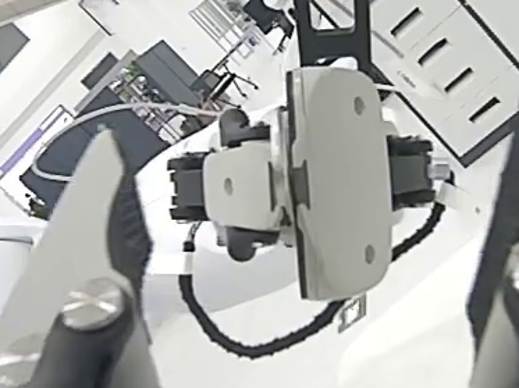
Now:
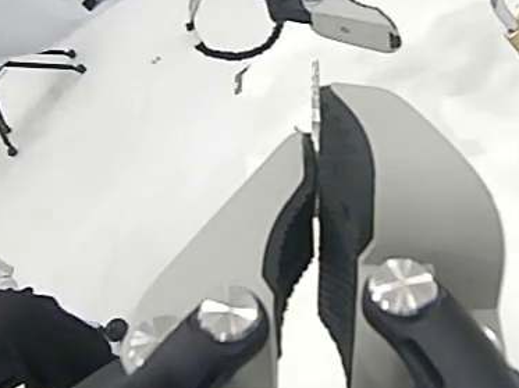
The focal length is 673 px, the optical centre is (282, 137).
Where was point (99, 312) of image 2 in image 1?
out of view
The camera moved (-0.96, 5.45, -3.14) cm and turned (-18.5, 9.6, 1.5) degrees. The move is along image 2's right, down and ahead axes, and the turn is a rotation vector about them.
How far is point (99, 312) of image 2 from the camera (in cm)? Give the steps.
In image 1: out of view, so can't triangulate
Estimated depth ≈ 216.7 cm
